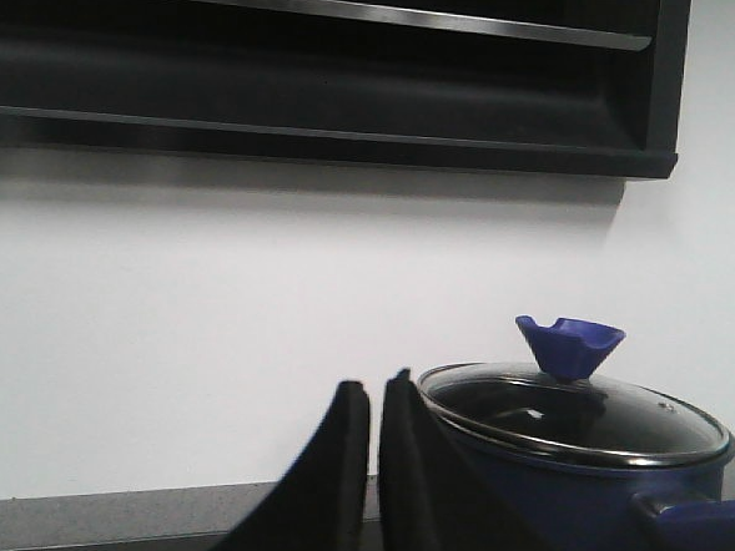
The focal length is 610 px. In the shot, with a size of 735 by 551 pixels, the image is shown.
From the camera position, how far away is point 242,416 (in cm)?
58.6

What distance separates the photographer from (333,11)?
1.619ft

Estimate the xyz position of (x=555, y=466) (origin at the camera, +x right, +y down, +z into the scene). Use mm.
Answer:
(86, 87, 285)

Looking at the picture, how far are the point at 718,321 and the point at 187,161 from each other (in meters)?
0.584

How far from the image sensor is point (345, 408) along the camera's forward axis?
9.4 centimetres

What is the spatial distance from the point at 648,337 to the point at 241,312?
1.415 ft

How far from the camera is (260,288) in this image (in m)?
0.574

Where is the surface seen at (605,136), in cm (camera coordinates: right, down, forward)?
(23.0, -13.4, 58.9)

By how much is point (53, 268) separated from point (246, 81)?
0.230 m

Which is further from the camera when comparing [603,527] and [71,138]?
[71,138]

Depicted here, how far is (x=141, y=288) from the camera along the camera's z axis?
0.552 metres

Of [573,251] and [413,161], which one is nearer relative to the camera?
[413,161]

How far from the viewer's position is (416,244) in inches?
23.71

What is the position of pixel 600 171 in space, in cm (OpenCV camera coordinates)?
(21.7, -9.7, 56.7)

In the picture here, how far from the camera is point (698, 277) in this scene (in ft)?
2.207

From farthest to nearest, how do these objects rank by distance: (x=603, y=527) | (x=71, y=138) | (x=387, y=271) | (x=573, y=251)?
(x=573, y=251) > (x=387, y=271) > (x=71, y=138) > (x=603, y=527)

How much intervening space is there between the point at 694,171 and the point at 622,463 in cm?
48.9

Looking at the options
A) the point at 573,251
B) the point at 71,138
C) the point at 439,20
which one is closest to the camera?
the point at 71,138

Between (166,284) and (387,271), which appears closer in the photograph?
(166,284)

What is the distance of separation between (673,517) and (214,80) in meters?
0.445

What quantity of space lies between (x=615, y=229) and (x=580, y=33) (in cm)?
21.0

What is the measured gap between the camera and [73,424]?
555 millimetres

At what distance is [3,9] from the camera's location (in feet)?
1.545
